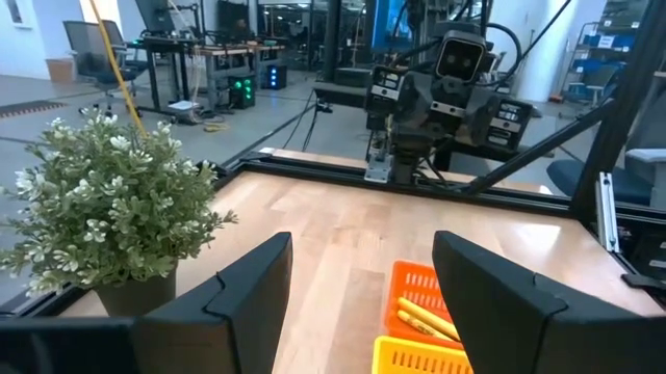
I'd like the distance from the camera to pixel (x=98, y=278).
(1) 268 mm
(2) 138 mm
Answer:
1
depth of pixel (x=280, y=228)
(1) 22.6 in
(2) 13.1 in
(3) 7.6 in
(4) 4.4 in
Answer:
1
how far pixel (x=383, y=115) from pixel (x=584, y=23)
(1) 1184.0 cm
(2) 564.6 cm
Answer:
2
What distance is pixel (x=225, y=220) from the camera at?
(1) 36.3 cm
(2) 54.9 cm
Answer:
1
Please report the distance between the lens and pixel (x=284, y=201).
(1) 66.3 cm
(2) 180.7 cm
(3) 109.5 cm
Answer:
1
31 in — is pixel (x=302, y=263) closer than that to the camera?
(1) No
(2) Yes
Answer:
2
